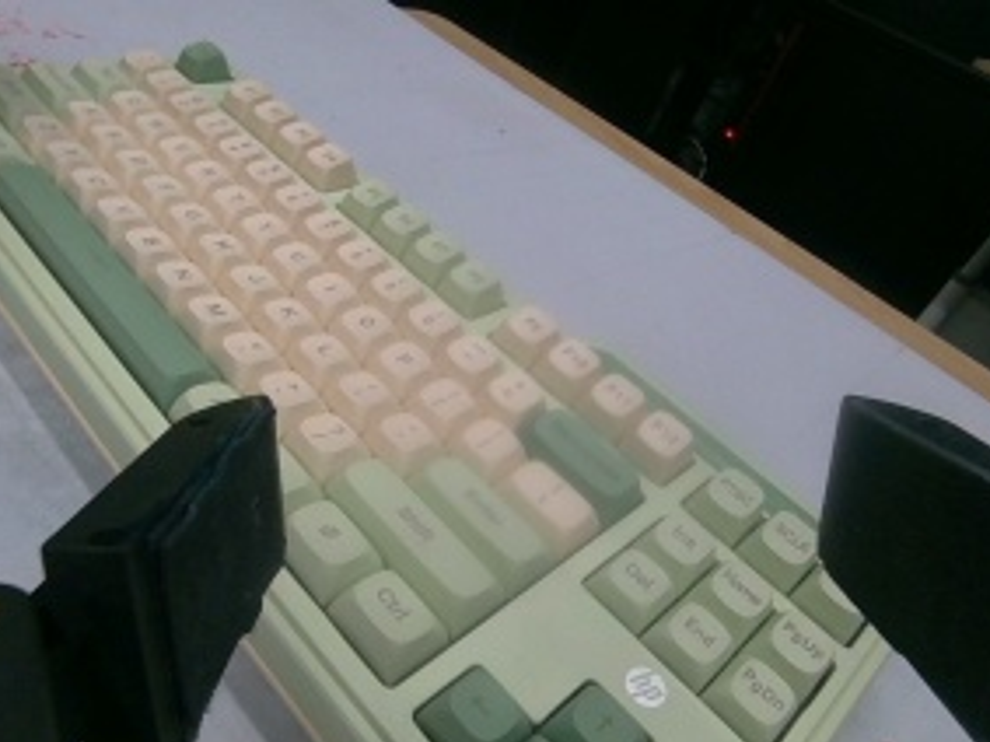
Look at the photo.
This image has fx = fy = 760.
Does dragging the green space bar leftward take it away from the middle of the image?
Yes.
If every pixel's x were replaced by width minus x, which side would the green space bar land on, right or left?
Right.
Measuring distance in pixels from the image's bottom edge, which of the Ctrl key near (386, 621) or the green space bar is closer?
The Ctrl key.
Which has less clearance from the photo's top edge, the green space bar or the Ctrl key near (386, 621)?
The green space bar.
